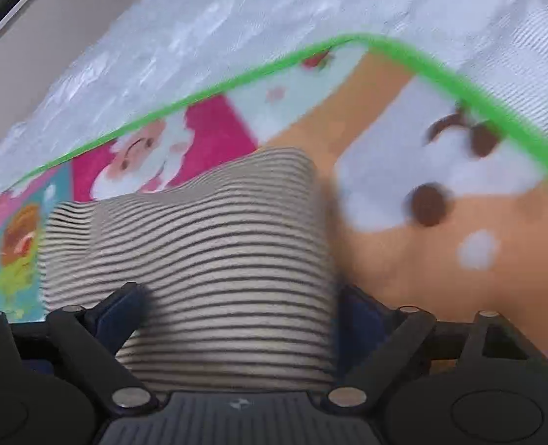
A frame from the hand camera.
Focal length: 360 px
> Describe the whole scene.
A bunched piece of cloth with dark and light stripes sits between two black gripper fingers. Behind it is a colourful patterned item with a bright green edge, and a pale greyish-white surface lies beyond that.
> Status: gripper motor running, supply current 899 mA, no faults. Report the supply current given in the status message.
The supply current is 899 mA.
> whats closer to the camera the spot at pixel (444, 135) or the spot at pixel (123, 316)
The spot at pixel (123, 316)
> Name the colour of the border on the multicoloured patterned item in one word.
Green
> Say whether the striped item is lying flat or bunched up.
The striped item is bunched up.
